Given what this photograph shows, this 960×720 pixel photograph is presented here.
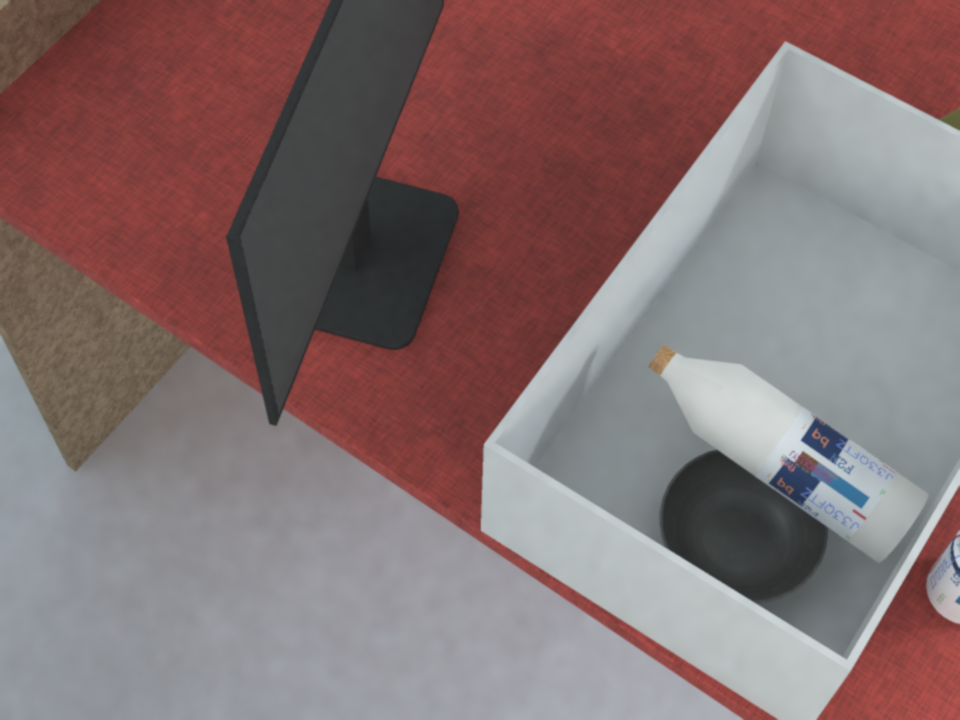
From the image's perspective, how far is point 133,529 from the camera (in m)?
2.734

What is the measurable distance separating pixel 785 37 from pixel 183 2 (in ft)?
2.555

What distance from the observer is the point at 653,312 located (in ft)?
6.221

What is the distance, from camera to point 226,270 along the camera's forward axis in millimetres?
1919

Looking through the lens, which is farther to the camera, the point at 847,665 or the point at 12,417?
the point at 12,417

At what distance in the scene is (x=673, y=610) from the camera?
1.614 metres

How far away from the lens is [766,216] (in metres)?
1.961

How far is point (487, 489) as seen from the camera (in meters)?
1.661

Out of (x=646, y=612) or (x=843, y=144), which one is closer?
(x=646, y=612)

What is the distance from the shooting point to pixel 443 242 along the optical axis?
1.929 metres

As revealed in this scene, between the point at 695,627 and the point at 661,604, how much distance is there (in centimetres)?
4.0

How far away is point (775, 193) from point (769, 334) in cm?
19.7

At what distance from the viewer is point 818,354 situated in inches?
73.73

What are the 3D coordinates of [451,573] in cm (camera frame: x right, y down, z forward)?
(-4.7, 35.5, 270.4)

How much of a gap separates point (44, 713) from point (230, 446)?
0.537 meters

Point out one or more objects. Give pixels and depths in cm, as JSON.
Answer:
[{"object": "bowl", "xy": [740, 529], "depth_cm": 176.5}, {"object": "bottle", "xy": [793, 451], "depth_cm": 166.1}]

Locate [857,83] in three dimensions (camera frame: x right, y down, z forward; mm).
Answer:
(414, -303, 1786)

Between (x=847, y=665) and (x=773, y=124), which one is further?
(x=773, y=124)
